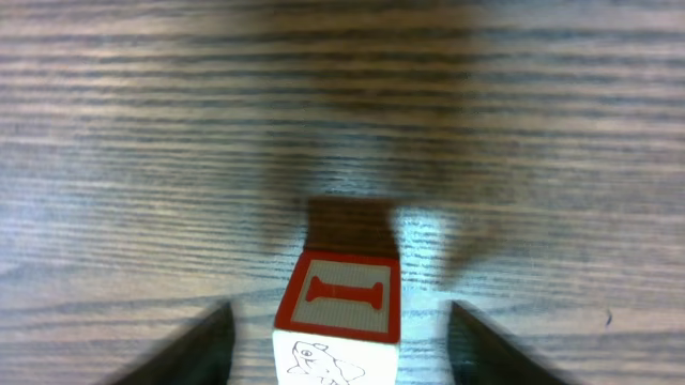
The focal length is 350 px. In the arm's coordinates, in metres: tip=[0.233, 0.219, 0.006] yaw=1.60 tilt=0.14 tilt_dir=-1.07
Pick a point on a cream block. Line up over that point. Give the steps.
Cream block: pixel (341, 299)
Spot straight below the gripper: (338, 318)
Error right in the image ≈ 0.001 m
Error up in the image ≈ 0.009 m
Image right, in the arm's axes = (cos(yaw), sin(yaw)) = (cos(1.60), sin(1.60)) = (-0.029, 1.000)
Image up, in the arm's axes = (-sin(yaw), cos(yaw)) = (-1.000, -0.029)
Move = error right × image right + error up × image up = 0.001 × (-0.029, 1.000) + 0.009 × (-1.000, -0.029) = (-0.009, 0.001) m
Target = tip + move = (0.233, 0.219) + (-0.009, 0.001) = (0.224, 0.220) m
Length of the move = √((-0.009)² + 0.001²) = 0.009 m
Lined up to begin with (within 0.02 m)? 0.009 < 0.02, so yes
